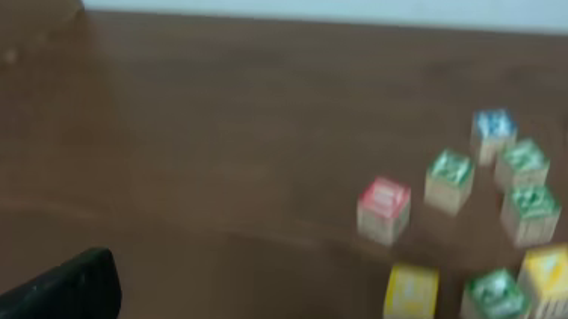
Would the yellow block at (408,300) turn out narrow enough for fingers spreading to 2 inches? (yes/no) yes
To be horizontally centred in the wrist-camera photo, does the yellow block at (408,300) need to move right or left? left
